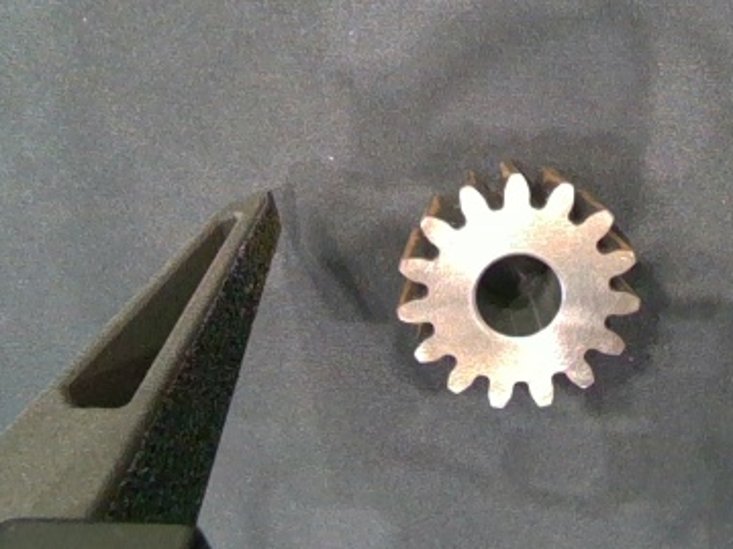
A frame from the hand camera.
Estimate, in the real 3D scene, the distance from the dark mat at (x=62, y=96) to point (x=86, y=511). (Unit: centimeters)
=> around 9.5cm
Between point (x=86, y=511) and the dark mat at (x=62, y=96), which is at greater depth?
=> the dark mat at (x=62, y=96)
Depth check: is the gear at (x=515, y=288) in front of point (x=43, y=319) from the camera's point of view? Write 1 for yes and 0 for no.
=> 1
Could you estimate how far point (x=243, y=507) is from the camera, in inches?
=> around 6.3in
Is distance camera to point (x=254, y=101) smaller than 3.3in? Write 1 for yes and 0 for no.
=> 0
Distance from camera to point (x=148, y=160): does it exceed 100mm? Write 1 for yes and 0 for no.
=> 1
